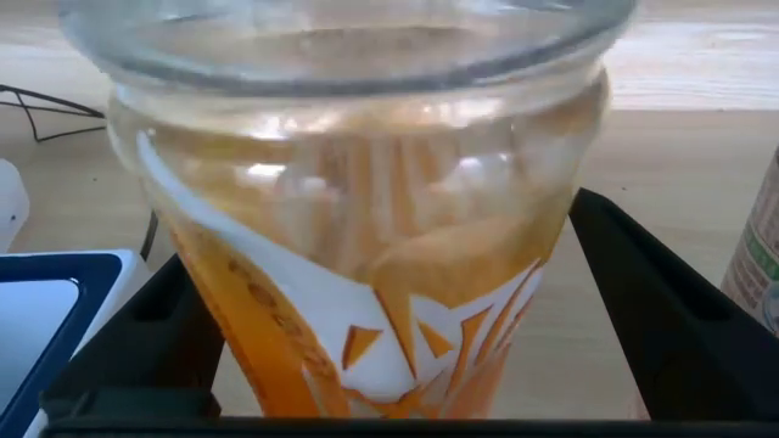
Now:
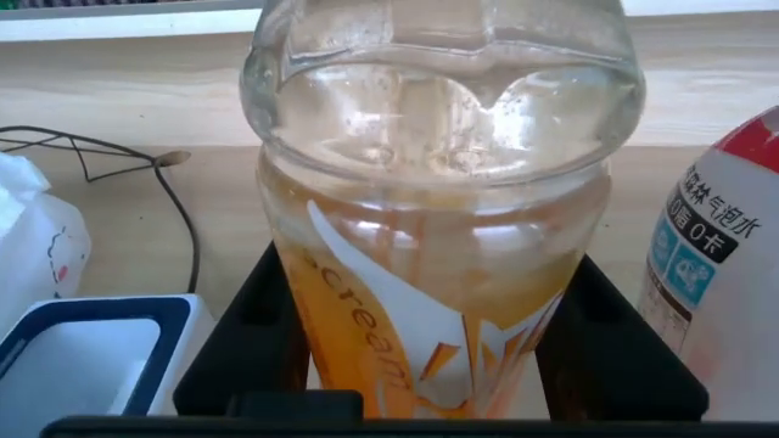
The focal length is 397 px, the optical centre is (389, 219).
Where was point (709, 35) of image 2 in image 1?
out of view
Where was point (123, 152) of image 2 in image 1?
[80, 111]
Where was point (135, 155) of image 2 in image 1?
[95, 114]
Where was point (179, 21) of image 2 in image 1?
out of view
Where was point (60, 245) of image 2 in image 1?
out of view
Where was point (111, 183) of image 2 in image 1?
[64, 143]
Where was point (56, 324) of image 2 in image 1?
out of view
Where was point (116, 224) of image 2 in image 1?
[64, 186]
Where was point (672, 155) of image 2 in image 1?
[689, 118]
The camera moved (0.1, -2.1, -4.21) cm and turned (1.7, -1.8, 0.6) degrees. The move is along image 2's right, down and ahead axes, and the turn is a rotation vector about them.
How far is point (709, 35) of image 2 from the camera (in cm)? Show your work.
Match in image 1: out of view, so can't triangulate
Depth by eye ≈ 37.0 cm
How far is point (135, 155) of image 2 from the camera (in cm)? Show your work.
Match in image 1: (95, 114)
Lens distortion: small
Corrected for the turn = (95, 114) rotated by (-1.7, 1.8, -0.6) degrees = (115, 132)
Parallax in y = 132 - 155 = -23 px
Pixels from centre = 132 - 219 = -87 px
Depth = (focal length × move down - pixels from centre × move ahead) / parallax = (397 × (-2.1) - (-87) × (-4.21)) / (-23) = (-833.7 - 366.27) / (-23) = -1199.97 / (-23) = 52.2 cm
